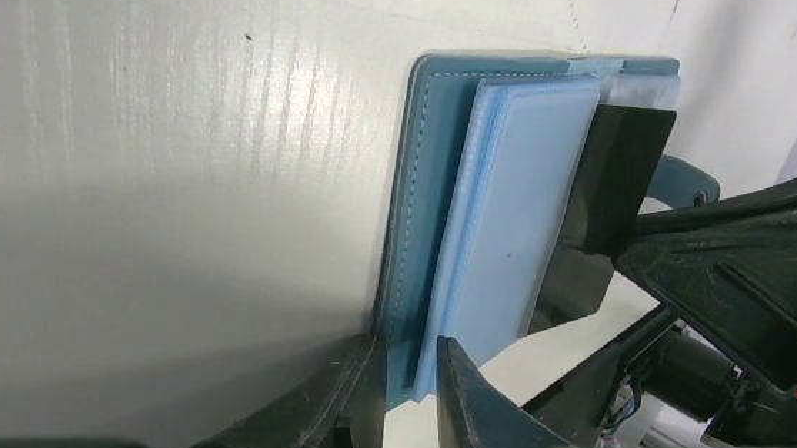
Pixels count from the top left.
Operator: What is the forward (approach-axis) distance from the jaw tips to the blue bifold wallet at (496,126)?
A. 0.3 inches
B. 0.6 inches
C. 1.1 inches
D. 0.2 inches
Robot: C
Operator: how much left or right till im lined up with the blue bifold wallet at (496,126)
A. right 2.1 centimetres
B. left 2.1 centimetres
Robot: A
